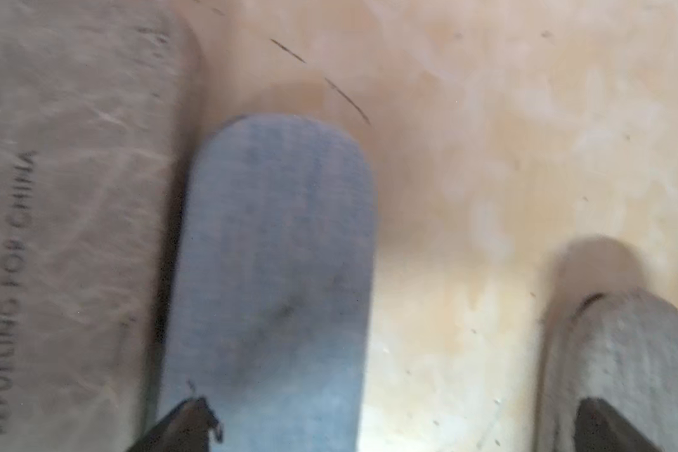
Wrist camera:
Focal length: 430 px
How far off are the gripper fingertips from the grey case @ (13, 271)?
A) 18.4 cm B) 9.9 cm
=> B
